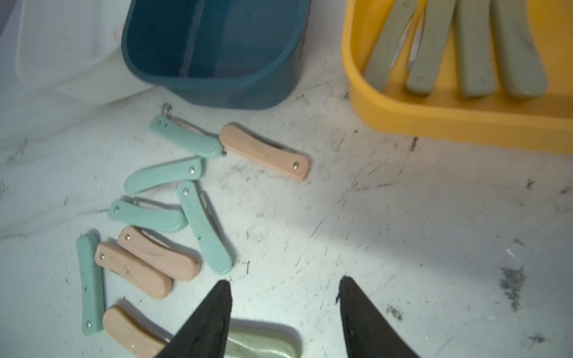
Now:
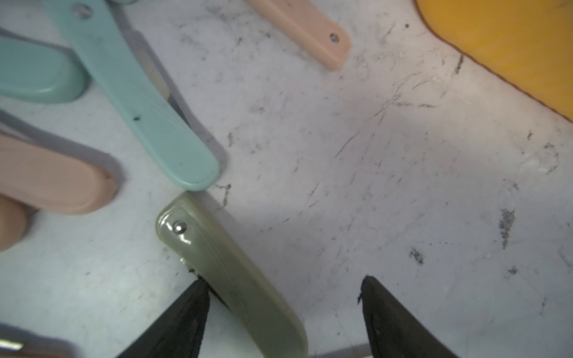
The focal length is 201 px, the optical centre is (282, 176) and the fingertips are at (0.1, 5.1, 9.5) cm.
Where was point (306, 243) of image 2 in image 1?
[297, 298]
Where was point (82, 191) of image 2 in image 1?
[187, 271]
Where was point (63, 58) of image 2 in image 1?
[179, 214]
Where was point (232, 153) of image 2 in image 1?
[249, 243]
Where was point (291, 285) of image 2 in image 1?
[290, 326]
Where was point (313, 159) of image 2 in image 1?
[296, 240]
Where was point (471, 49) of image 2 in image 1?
[417, 131]
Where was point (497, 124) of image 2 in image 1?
[474, 183]
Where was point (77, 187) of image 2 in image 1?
[185, 269]
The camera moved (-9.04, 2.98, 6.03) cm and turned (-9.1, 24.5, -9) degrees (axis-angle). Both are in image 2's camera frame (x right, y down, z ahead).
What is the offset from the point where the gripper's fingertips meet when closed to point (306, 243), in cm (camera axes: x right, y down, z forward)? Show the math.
Match in image 1: (297, 298)
Lens distortion: small
Corrected for the turn = (297, 298) rotated by (9.1, -24.5, 9) degrees = (193, 259)
Shift in x = 193 − 306 = -113 px
Pixels from centre = 193 − 282 = -89 px
Depth = (focal length × move right − pixels from centre × move ahead) / shift = (201 × (-9.04) − (-89) × 6.03) / (-113) = (-1817.04 − (-536.67)) / (-113) = -1280.37 / (-113) = 11.3 cm
Right of the camera ≈ 1.3 cm
Down from the camera ≈ 3.5 cm
Offset = (right, down, depth) − fingertips = (1.3, 3.5, 11.3) − (0.1, 5.1, 9.5) = (1.2, -1.6, 1.8) cm
Between the fingers? no
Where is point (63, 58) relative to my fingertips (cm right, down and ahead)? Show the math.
Match in image 1: (179, 214)
Lens distortion: small, but non-square pixels can throw off triangulation
Depth ≈ 8.3 cm
Right of the camera ≈ -9.1 cm
Down from the camera ≈ -4.5 cm
Offset = (right, down, depth) − fingertips = (-9.1, -4.5, 8.3) − (0.1, 5.1, 9.5) = (-9.2, -9.6, -1.2) cm
Between the fingers? no
